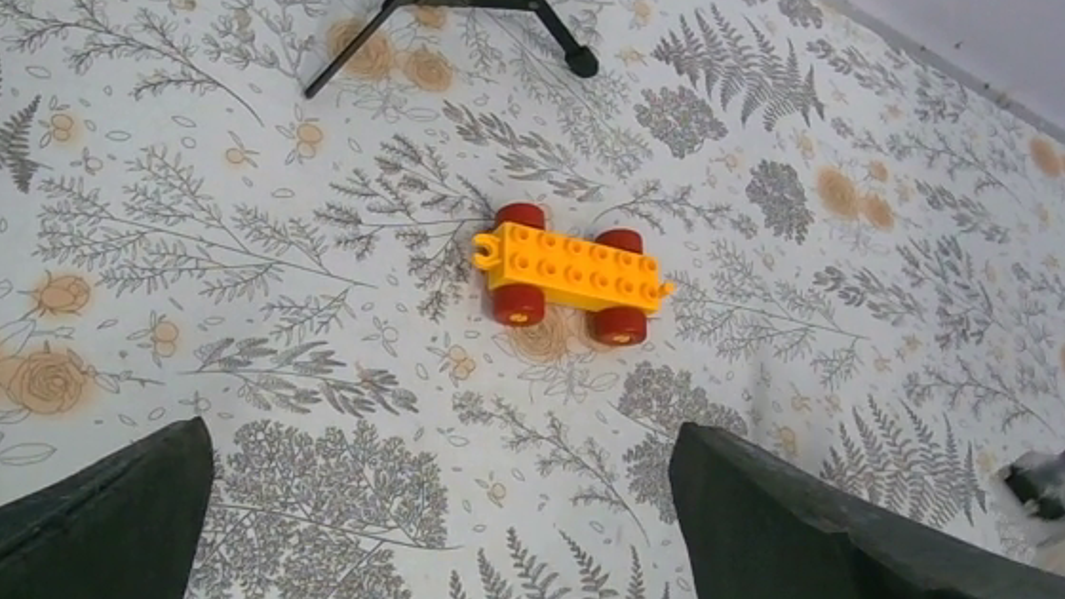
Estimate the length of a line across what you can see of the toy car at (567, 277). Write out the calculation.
Real size: about 10.5 cm
Endpoints: (474, 253), (660, 301)
Size in the image = sqrt((660 - 474)^2 + (301 - 253)^2) = 192 px
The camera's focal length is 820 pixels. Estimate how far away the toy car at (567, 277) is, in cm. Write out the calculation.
Depth = focal length * real size / size in the image = 820 * 10.5 / 192 = 44.8 cm
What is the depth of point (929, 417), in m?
0.555
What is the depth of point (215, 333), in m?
0.373
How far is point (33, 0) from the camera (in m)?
0.384
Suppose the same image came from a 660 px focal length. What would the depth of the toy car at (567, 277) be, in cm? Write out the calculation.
Depth = focal length * real size / size in the image = 660 * 10.5 / 192 = 36.1 cm
